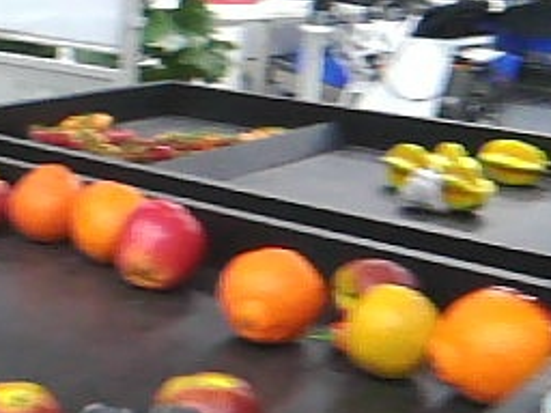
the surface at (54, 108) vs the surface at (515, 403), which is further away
surface at (54, 108)

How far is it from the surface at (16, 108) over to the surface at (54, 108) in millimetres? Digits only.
100

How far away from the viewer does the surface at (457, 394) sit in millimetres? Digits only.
932

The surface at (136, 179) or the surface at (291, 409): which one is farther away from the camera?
surface at (136, 179)

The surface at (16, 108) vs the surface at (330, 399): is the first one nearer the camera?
No.

